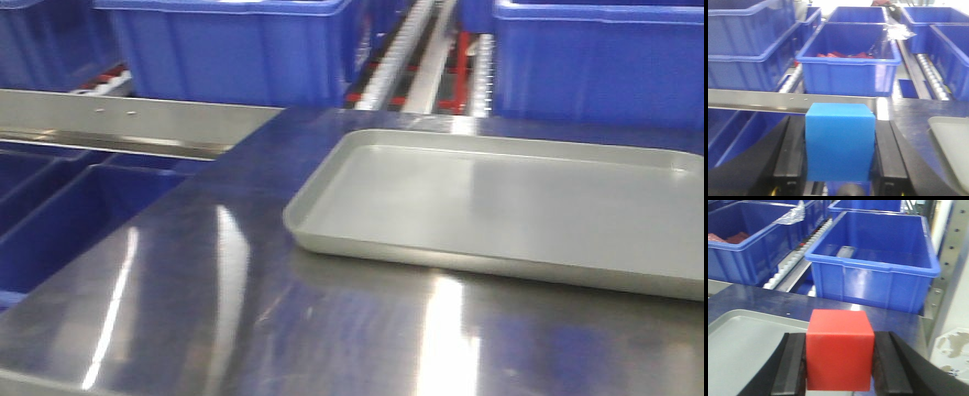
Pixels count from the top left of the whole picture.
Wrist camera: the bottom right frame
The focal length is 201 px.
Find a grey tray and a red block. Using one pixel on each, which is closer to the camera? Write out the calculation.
Grey tray: pixel (740, 343), depth ≈ 42.2 cm
Red block: pixel (839, 348), depth ≈ 10.2 cm
Compare the depths: 10.2 < 42.2
Closer: red block
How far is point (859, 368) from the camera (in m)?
0.107
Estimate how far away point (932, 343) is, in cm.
84.8
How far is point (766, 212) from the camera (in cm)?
95.9
